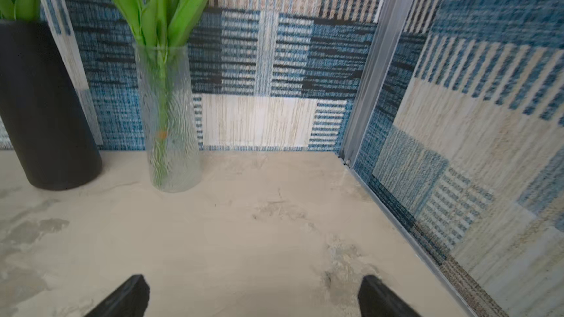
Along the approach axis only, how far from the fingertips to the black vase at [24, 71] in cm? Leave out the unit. 22.2
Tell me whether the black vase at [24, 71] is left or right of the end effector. left
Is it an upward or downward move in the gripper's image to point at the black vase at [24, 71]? up
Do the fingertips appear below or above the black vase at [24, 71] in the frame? below
